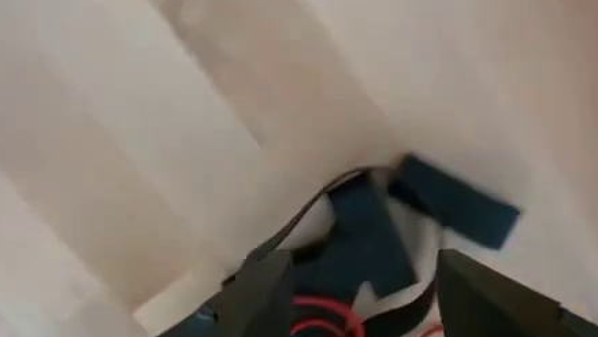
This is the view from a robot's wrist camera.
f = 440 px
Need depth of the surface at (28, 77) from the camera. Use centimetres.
Approx. 18.4 cm.
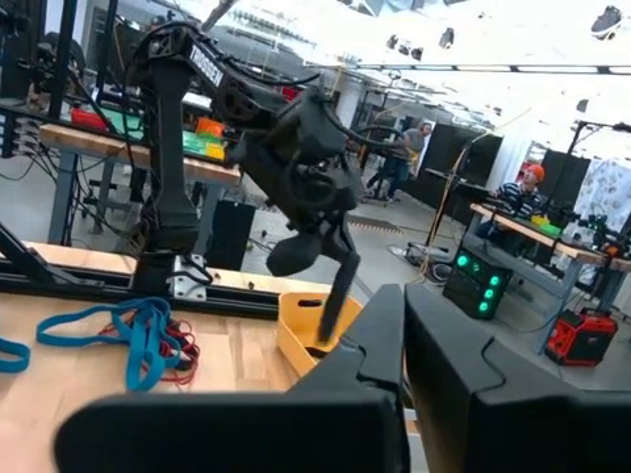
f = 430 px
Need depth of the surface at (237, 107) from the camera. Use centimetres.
Approx. 51.1 cm.
